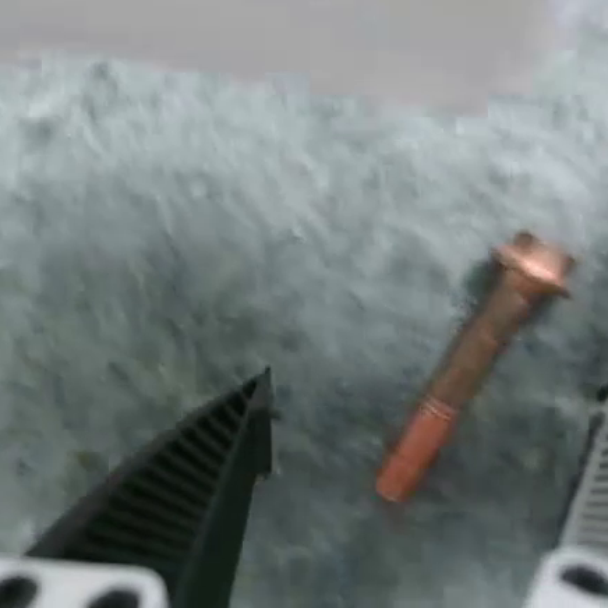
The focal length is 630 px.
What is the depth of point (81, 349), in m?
0.176
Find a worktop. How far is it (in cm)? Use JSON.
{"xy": [142, 246], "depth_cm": 16.8}
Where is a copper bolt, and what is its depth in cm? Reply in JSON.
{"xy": [473, 357], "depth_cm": 14.8}
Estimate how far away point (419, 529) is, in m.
0.157
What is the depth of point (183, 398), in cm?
17.0
